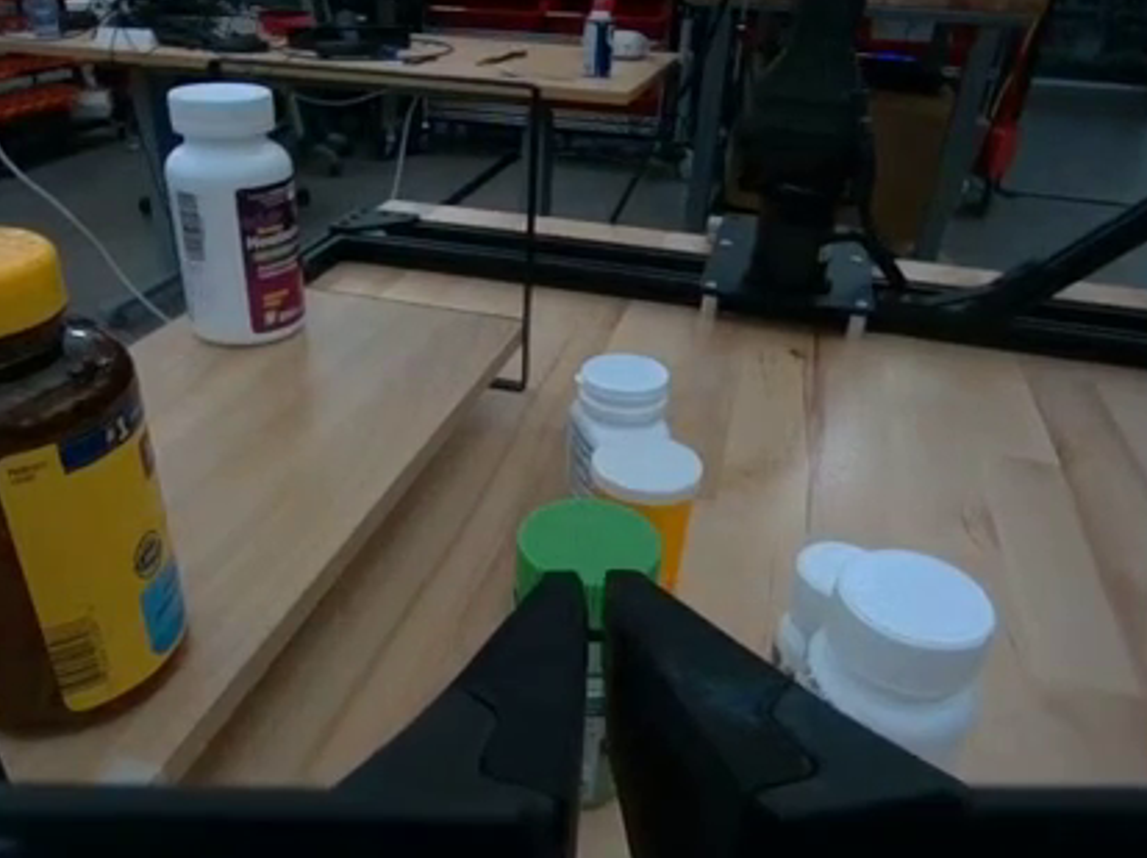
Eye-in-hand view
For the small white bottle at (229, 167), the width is 6 centimetres.
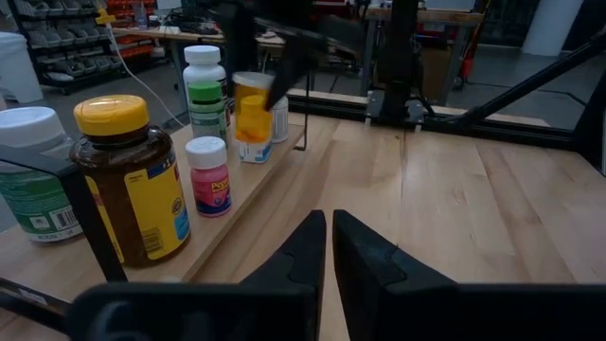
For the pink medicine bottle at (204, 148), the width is 3 centimetres.
